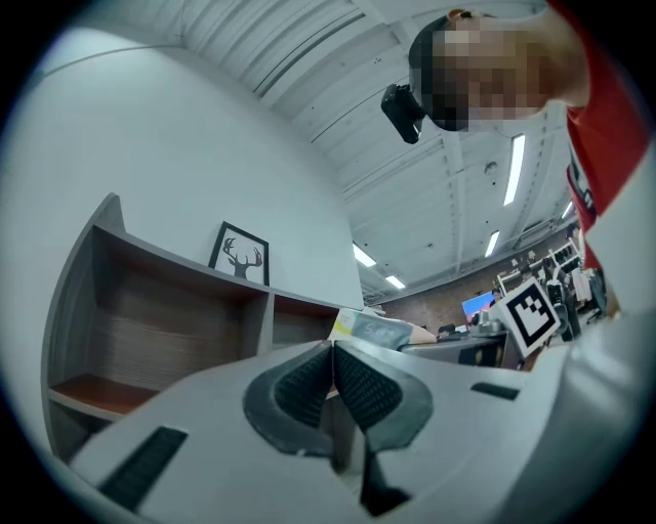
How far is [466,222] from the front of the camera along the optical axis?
2.41 meters

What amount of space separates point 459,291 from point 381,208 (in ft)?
14.84

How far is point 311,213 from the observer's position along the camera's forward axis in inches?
30.68

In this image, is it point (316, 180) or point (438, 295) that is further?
point (438, 295)

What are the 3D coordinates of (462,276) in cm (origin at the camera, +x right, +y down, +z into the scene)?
(459.4, 52.5, 432.7)

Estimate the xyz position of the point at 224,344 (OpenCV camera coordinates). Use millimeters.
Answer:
(-222, 178, 271)

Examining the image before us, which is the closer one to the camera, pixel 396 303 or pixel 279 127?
pixel 279 127

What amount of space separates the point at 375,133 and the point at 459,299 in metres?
5.44

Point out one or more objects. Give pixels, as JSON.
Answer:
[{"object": "pack", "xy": [374, 331]}]

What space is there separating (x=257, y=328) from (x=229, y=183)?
0.47 meters

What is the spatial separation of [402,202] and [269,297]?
2.36 meters

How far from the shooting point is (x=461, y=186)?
5.270 feet

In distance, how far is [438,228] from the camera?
8.629 ft

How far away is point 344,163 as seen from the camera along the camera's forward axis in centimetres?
155.1

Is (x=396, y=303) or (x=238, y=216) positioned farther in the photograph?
(x=396, y=303)

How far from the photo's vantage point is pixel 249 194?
1.609 ft

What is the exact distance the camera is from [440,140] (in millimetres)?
1258

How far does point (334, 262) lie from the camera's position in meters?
0.77
